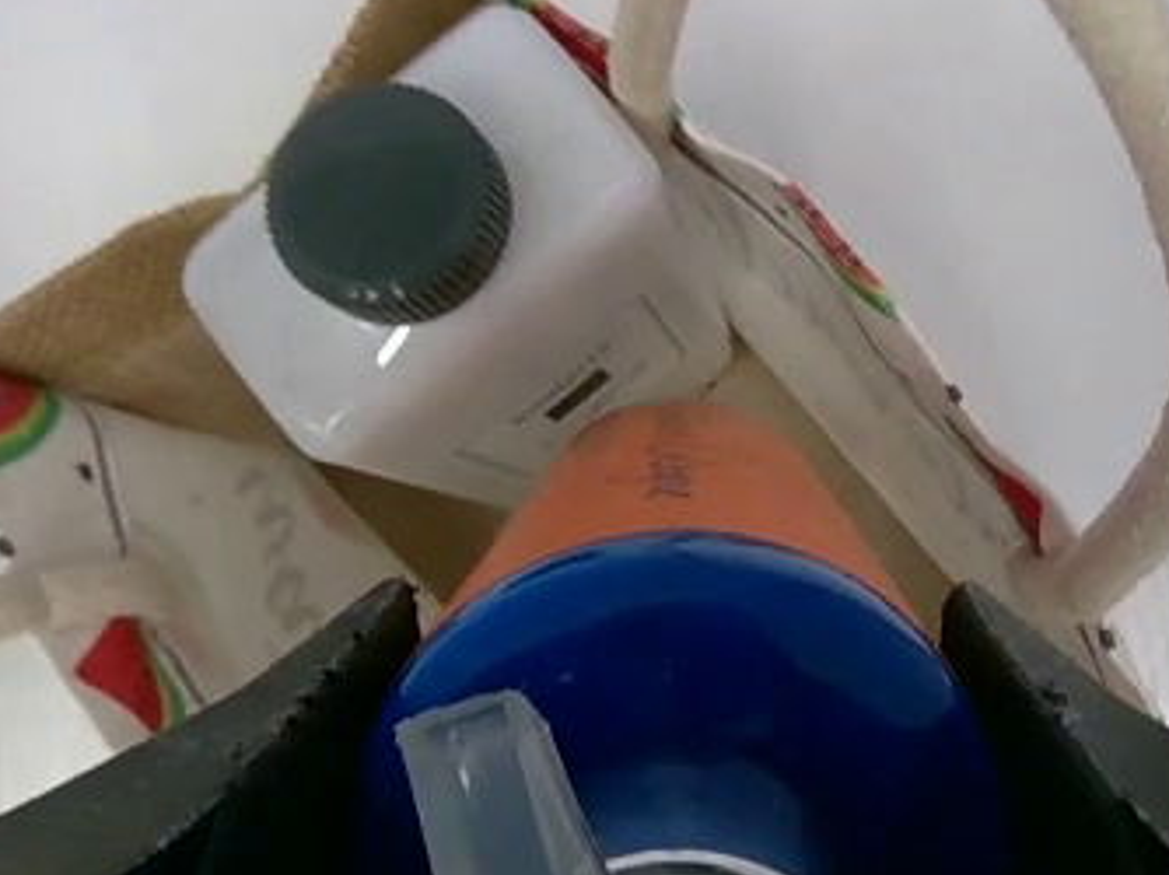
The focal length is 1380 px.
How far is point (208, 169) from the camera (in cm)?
40.2
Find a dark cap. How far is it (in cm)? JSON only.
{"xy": [386, 194], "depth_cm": 20.6}
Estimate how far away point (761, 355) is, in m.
0.367
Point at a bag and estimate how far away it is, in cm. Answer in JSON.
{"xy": [113, 425], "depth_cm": 26.9}
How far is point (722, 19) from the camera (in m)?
0.395
